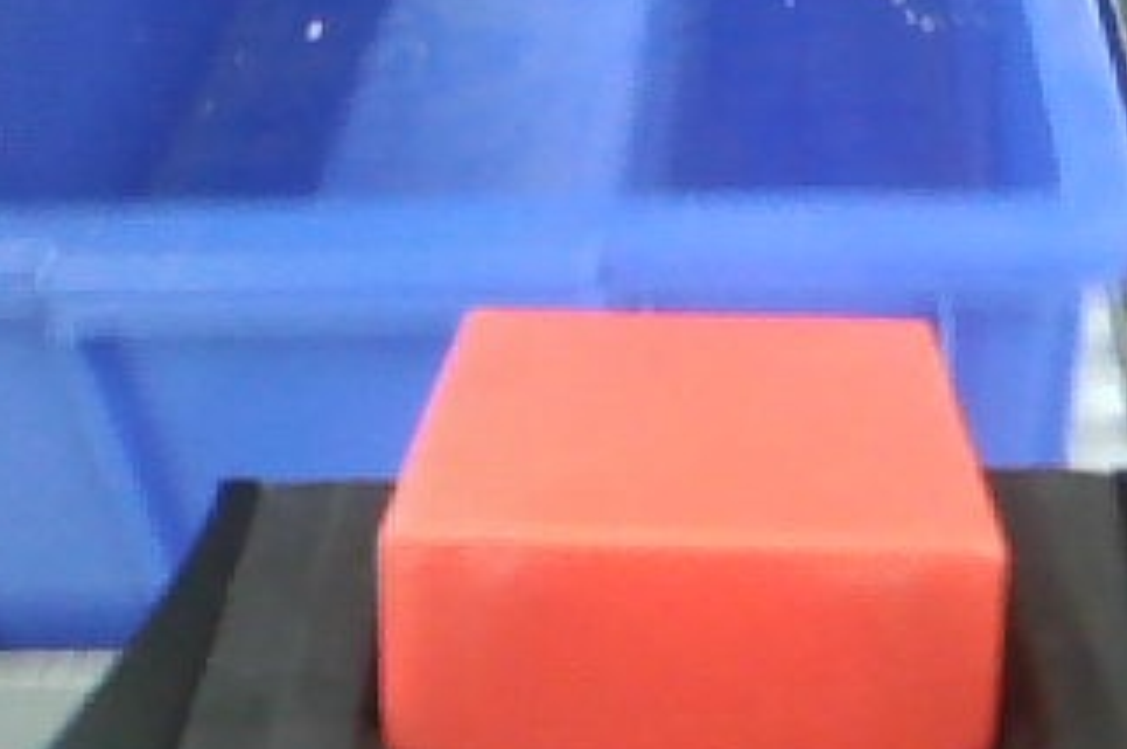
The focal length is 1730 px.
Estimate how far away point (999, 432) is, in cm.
39.1
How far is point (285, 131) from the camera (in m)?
0.690
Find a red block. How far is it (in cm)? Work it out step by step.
Pixel: (691, 659)
Opposite edges: (379, 666), (1002, 666)
Apparent size = 1002 - 379 = 623 px
Real size ≈ 3.3 cm
Distance from the camera = focal length · real size / apparent size = 1730 · 3.3 / 623 = 9.2 cm
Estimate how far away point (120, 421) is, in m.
0.417
